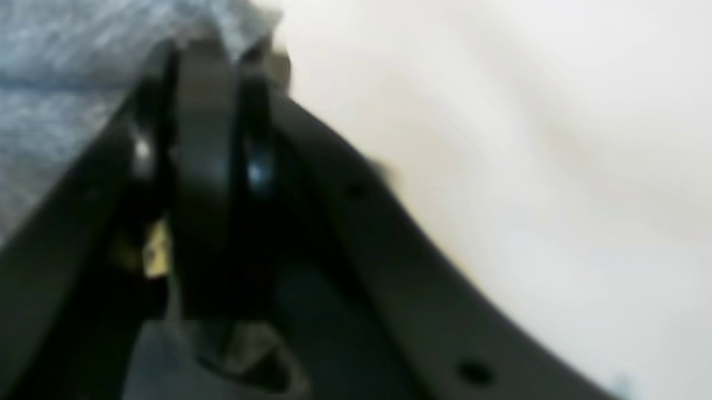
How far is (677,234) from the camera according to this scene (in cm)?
18.1

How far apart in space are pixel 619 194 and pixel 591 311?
1.20 inches

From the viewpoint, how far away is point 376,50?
0.165 m

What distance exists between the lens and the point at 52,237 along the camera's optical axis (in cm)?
7.0

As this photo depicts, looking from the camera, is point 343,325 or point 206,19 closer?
point 343,325

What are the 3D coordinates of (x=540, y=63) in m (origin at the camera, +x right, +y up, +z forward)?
(0.044, 0.035, 0.170)

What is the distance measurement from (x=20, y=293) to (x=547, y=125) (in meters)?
0.140

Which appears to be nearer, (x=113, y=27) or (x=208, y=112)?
(x=208, y=112)

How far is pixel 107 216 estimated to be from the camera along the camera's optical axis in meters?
0.075

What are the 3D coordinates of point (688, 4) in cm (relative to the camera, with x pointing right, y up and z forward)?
(7.8, 4.8, 17.1)

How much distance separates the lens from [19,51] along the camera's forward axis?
13.0 centimetres

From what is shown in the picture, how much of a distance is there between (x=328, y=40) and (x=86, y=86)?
62 mm

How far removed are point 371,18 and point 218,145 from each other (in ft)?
0.286

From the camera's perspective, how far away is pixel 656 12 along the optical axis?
6.70 inches

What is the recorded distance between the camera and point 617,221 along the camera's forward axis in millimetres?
178

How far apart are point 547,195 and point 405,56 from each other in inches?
1.97

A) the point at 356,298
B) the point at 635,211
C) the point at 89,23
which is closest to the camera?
the point at 356,298

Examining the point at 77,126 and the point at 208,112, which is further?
the point at 77,126

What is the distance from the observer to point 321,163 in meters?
0.091

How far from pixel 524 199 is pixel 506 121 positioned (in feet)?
0.067

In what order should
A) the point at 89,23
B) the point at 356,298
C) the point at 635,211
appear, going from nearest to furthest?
the point at 356,298 < the point at 89,23 < the point at 635,211

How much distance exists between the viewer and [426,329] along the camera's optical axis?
0.067m

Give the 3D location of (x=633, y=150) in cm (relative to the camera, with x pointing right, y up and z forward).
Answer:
(6.7, 1.3, 17.6)
